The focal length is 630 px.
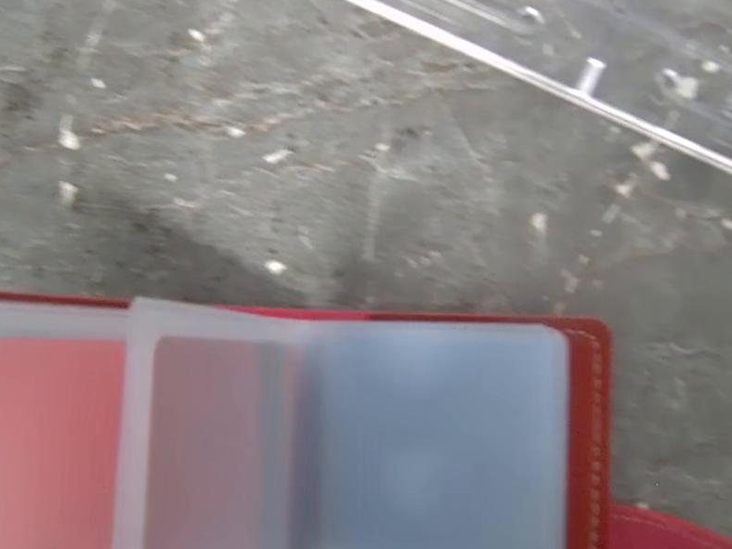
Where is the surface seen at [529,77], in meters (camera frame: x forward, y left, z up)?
(0.154, -0.041, 0.046)

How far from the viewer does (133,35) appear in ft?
0.559

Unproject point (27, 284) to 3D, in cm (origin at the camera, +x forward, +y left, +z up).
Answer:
(16.7, 8.2, -0.3)

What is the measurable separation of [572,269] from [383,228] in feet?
0.156

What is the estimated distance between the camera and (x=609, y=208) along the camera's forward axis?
0.487 ft

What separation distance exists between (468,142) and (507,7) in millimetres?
34

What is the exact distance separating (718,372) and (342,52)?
0.119 metres

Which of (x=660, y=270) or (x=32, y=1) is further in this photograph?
(x=32, y=1)

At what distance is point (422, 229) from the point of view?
154mm

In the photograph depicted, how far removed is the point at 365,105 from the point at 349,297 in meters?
0.045

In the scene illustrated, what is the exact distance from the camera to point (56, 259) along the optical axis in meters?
0.167

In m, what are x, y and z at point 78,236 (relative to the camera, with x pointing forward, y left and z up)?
(0.167, 0.070, 0.008)

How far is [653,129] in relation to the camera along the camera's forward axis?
0.148m

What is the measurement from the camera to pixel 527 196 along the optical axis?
0.152 metres

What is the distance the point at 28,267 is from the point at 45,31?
0.185 feet

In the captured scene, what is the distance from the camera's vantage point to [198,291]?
161 millimetres

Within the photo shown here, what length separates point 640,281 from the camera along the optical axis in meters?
0.146

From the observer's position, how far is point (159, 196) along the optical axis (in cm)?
16.5

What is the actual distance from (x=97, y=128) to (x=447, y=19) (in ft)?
0.299
